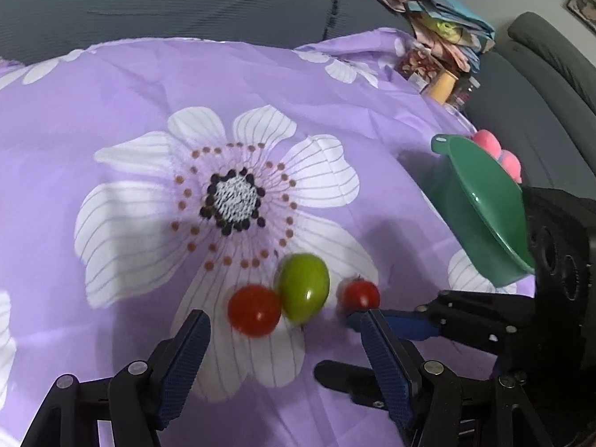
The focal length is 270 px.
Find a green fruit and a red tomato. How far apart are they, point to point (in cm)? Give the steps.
Green fruit: at (305, 283), depth ≈ 16.2 cm
Red tomato: at (256, 305), depth ≈ 14.8 cm
Gap across the image ≈ 3.0 cm
Depth gap = 16.2 - 14.8 = 1.4 cm
Distance = √(gap across the image² + depth gap²) = √(3.0² + 1.4²) = 3.3 cm
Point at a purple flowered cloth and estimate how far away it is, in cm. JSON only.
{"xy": [112, 186], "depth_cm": 14.8}
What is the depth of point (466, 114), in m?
0.665
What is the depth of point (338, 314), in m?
0.187
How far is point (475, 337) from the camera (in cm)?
12.3
